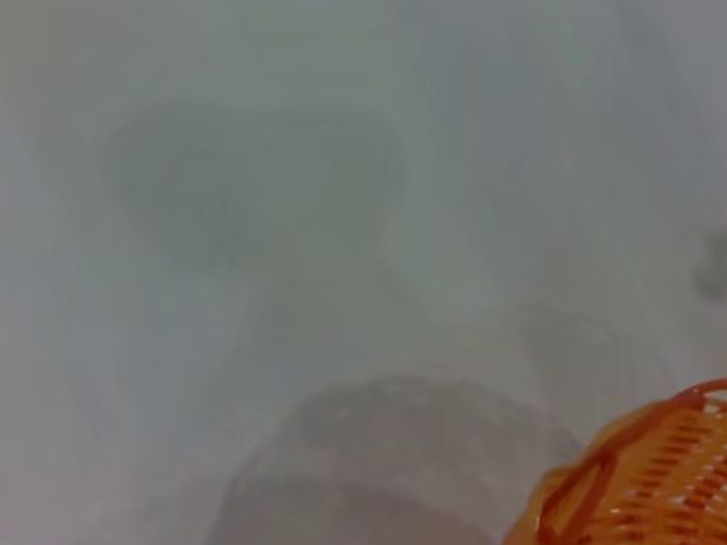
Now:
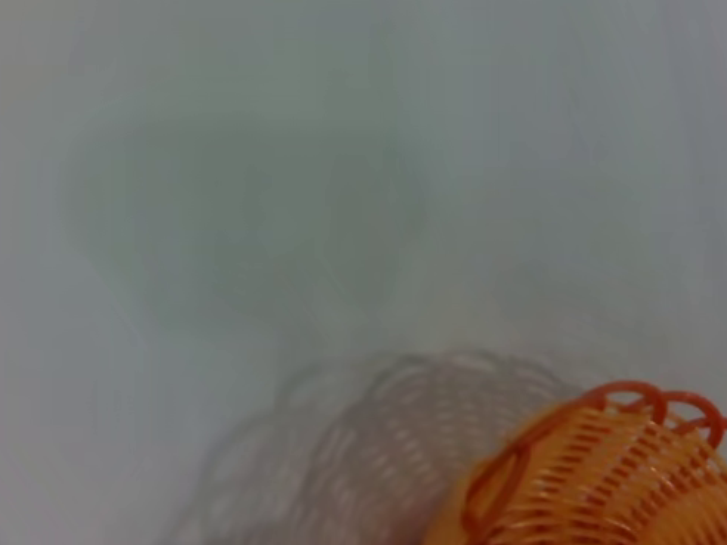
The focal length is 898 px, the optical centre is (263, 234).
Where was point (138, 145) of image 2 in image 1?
[126, 148]
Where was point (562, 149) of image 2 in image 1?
[462, 11]
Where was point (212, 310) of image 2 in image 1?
[226, 244]
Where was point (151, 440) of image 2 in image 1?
[217, 347]
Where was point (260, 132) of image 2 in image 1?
[211, 101]
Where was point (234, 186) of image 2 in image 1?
[207, 149]
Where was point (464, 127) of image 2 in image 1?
[372, 29]
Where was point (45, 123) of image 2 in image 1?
[56, 159]
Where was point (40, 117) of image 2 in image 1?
[51, 156]
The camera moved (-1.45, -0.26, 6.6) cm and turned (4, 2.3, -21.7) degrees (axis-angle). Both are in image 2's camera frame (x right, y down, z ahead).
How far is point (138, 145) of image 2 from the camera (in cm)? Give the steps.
In image 1: (126, 148)
Lens distortion: small
Without the rotation = (126, 148) rotated by (-4, -2.3, 21.7) degrees = (121, 158)
Parallax in x = 121 - 138 = -17 px
Pixels from centre = 121 - 263 = -142 px
Depth = (focal length × move right - pixels from centre × move ahead) / parallax = (898 × (-1.45) - (-142) × 6.6) / (-17) = (-1302.1 - (-937.2)) / (-17) = -364.9 / (-17) = 21.5 cm
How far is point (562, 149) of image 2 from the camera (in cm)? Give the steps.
In image 1: (462, 11)
Lens distortion: small
Without the rotation = (462, 11) rotated by (-4, -2.3, 21.7) degrees = (478, 157)
Parallax in x = 478 - 562 = -84 px
Pixels from centre = 478 - 263 = 215 px
Depth = (focal length × move right - pixels from centre × move ahead) / parallax = (898 × (-1.45) - 215 × 6.6) / (-84) = (-1302.1 - 1419) / (-84) = -2721.1 / (-84) = 32.4 cm
